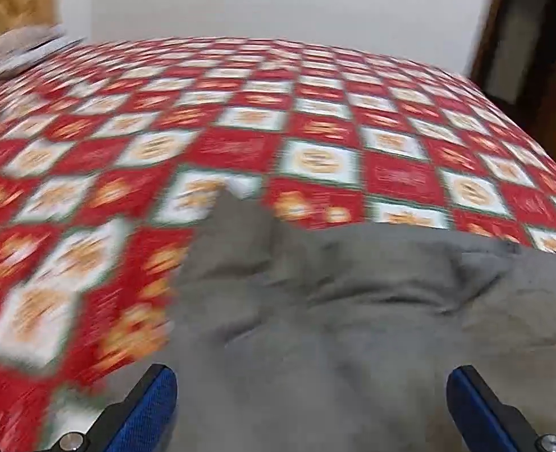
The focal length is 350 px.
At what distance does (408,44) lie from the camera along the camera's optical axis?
5.765ft

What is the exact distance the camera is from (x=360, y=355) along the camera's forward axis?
7.14 inches

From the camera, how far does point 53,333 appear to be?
0.696ft

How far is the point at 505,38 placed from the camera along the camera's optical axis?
272.9 cm

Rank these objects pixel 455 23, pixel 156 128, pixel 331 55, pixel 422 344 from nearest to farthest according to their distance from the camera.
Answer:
pixel 422 344
pixel 156 128
pixel 331 55
pixel 455 23

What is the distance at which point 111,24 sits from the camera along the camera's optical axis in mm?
1656

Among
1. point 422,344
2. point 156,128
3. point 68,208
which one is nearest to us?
point 422,344

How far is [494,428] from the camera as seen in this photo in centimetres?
6.7

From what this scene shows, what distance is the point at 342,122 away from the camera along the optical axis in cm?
51.4

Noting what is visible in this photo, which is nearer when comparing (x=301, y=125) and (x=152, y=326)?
(x=152, y=326)

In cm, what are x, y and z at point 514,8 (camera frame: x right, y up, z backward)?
(228.4, 233.6, -248.2)

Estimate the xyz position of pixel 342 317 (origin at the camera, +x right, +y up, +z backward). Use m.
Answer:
(0.038, -0.055, -0.204)

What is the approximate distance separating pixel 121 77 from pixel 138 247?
0.599 meters

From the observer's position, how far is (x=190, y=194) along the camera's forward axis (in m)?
0.342

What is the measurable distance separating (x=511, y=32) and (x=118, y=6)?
3525mm

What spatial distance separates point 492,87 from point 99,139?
3.928m

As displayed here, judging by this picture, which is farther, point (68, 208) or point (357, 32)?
point (357, 32)

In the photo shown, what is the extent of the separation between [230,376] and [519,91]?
4.246 meters

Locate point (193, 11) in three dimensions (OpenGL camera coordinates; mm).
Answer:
(-487, 1199, -1664)

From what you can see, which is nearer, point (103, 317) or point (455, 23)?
point (103, 317)

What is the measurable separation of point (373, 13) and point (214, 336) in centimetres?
201.0

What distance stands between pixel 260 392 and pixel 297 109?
464 mm

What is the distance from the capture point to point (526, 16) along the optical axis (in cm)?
249.9
